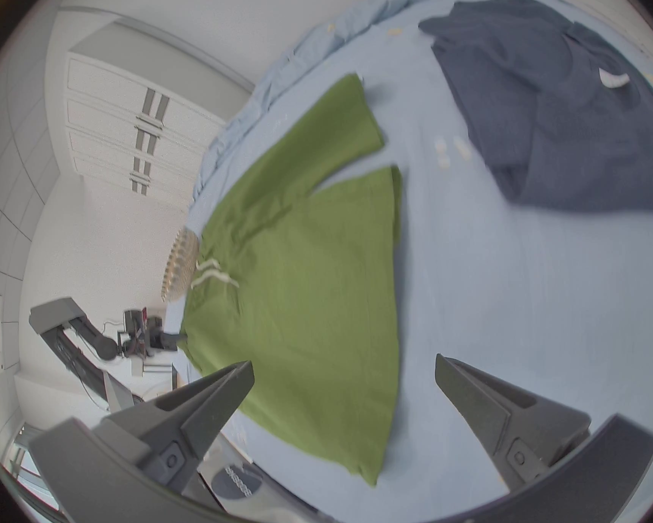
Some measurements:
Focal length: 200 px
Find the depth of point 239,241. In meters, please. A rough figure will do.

Approximately 0.29 meters.

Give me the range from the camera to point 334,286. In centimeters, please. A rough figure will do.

The depth is 16 centimeters.

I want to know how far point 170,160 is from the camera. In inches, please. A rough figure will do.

Somewhere near 53 inches.

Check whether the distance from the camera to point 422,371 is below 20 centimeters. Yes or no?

yes

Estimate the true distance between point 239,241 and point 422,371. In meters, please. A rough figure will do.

About 0.29 meters.

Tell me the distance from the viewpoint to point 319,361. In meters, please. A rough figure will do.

0.15 meters.

